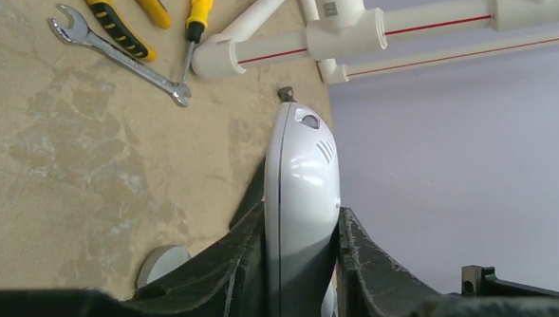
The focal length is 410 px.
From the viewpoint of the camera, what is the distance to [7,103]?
0.24 m

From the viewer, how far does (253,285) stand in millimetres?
97

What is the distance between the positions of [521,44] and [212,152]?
53.8cm

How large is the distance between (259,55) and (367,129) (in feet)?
1.65

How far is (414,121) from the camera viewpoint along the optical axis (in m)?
0.79

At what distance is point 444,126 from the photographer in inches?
29.92

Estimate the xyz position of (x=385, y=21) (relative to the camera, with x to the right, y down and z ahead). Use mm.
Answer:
(84, -108, 309)

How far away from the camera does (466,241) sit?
29.57 inches

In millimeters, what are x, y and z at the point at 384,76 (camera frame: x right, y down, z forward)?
(215, -167, 806)

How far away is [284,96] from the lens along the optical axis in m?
0.58

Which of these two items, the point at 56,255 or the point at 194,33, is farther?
the point at 194,33

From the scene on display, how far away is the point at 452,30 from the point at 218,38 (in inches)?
8.43

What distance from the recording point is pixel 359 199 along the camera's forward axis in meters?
0.84

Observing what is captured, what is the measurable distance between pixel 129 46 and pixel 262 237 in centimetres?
25.5

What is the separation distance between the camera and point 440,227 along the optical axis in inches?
30.36

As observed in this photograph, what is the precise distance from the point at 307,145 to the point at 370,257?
3.2 centimetres

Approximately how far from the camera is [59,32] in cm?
27.1

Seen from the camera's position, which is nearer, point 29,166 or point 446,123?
point 29,166

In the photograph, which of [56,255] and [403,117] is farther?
[403,117]

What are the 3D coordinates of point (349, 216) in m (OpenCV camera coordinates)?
(0.022, 0.018, 0.126)

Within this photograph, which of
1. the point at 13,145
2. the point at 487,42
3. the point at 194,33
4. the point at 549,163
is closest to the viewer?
the point at 13,145

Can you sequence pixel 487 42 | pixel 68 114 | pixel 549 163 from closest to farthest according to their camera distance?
pixel 68 114, pixel 487 42, pixel 549 163

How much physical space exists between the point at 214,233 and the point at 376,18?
248 millimetres
